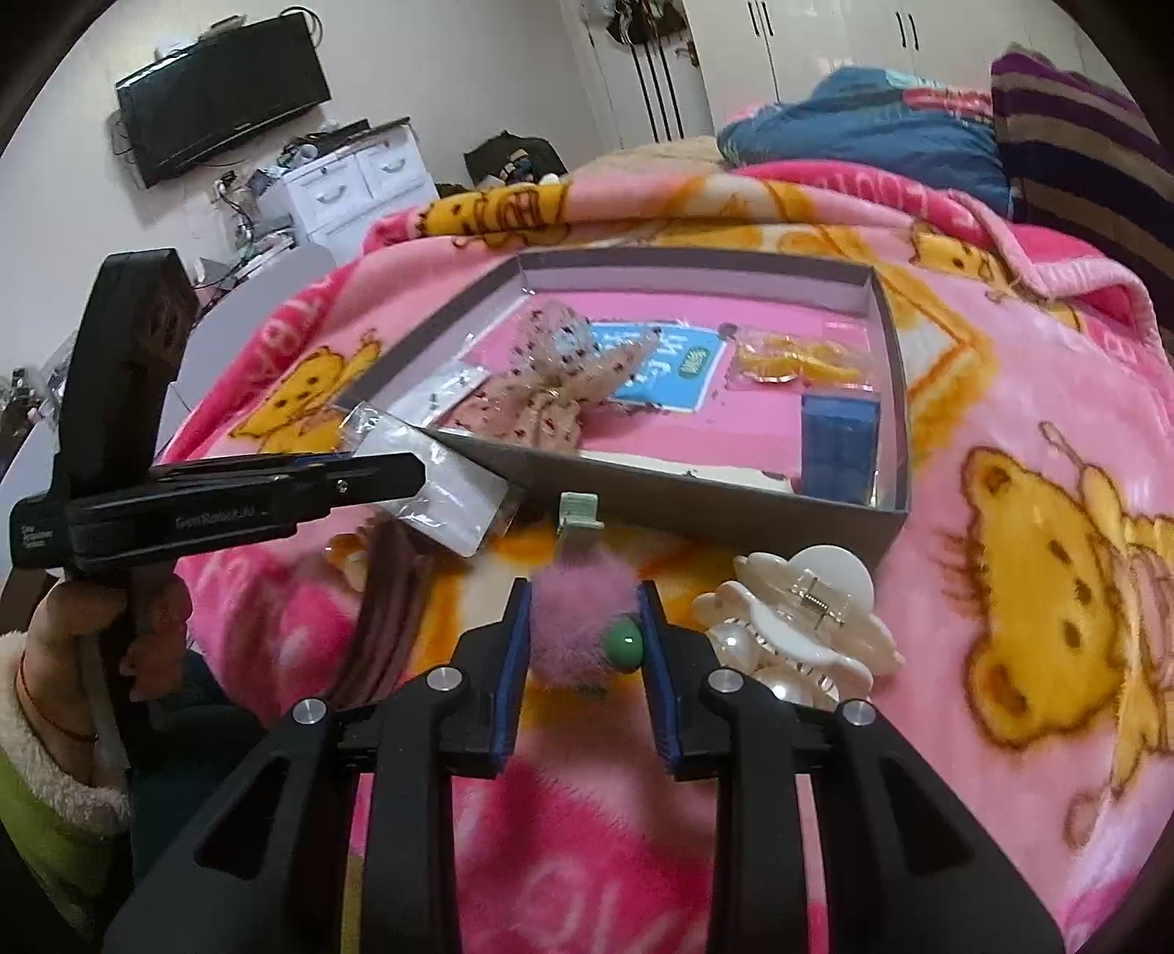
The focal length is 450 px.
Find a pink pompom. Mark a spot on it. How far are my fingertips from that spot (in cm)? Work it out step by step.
Where the fingertips would meet: at (588, 607), depth ≈ 12.9 cm
Pink pompom: at (580, 597), depth ≈ 10.7 cm
Ahead = object depth - fingertip depth = 10.7 - 12.9 = -2.2 cm
Right of the fingertips ≈ -0.2 cm
Down from the fingertips ≈ -0.9 cm
Straight-line distance = √(ahead² + right² + down²) = √((-2.2)² + (-0.2)² + (-0.9)²) = 2.4 cm
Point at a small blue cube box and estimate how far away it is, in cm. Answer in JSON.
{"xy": [841, 428], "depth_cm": 14.3}
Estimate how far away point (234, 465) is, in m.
0.161
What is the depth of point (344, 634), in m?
0.184
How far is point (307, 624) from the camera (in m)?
0.187
